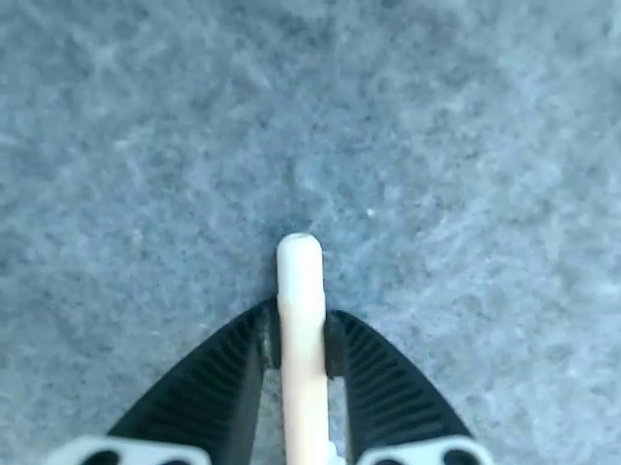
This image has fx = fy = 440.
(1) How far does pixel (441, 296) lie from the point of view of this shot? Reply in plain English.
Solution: The camera sees pixel (441, 296) at a depth of 14.6 cm.
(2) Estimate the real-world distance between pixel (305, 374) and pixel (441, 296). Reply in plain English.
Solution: The real-world distance between pixel (305, 374) and pixel (441, 296) is approximately 5.2 cm.
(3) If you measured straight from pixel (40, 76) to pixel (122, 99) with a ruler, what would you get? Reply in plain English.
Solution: Going straight from pixel (40, 76) to pixel (122, 99) covers 2.5 cm.
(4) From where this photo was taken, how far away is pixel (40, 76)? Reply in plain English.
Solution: The camera's distance to pixel (40, 76) comes out to 12.9 cm.
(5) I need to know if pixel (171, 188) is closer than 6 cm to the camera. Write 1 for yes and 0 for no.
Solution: 0
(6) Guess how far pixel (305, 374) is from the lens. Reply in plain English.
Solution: Pixel (305, 374) appears at a camera distance of 12.9 cm.
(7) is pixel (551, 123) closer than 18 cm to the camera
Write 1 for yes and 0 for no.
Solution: 1
